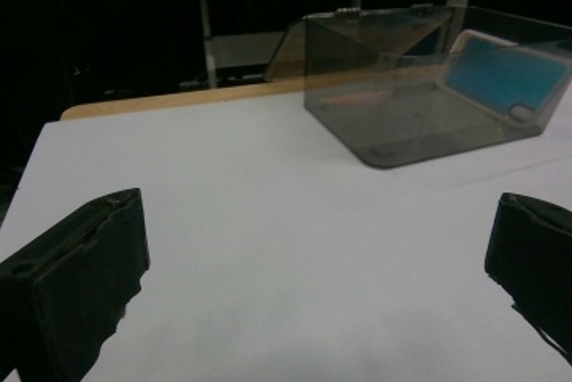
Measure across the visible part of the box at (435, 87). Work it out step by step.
Actual span ≈ 25.7 cm
Endpoints: (305, 87), (566, 87)
Apparent span = 566 - 305 = 261 px
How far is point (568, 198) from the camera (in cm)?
28.0
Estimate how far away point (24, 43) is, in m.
1.148
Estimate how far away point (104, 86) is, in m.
1.644
